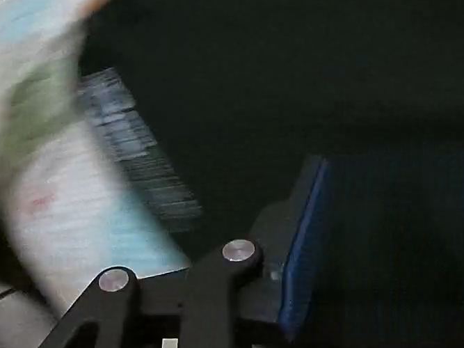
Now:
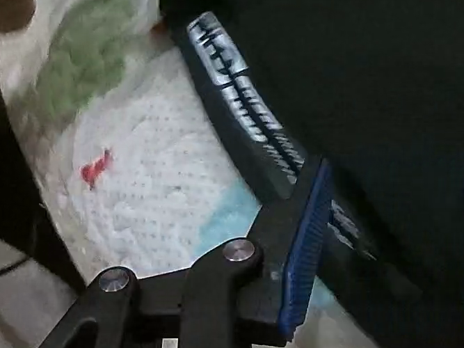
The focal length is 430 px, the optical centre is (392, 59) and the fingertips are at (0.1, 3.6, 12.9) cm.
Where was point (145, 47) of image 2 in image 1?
[73, 103]
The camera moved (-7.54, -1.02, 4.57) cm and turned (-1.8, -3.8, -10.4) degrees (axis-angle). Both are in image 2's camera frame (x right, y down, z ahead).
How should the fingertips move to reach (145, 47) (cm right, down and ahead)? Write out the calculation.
In image 1: (73, 103)
Lens distortion: too large to triangulate
Estimated depth ≈ 20.2 cm
Right of the camera ≈ -13.2 cm
Down from the camera ≈ -0.6 cm
Offset = (right, down, depth) − fingertips = (-13.2, -0.6, 20.2) − (0.1, 3.6, 12.9) = (-13.3, -4.2, 7.3) cm
If I closed now, would that point be between the fingertips? no
